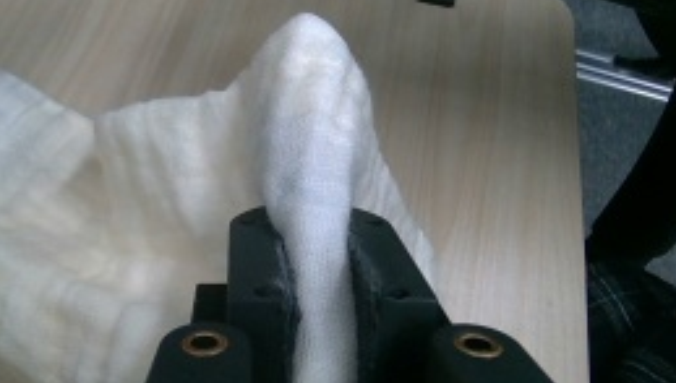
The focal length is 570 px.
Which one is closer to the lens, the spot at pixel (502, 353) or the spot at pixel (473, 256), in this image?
the spot at pixel (502, 353)

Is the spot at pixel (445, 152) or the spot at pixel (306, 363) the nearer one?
the spot at pixel (306, 363)

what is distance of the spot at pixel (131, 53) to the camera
0.282m

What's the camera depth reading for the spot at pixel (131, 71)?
0.276m

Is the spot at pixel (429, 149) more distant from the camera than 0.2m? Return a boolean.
true

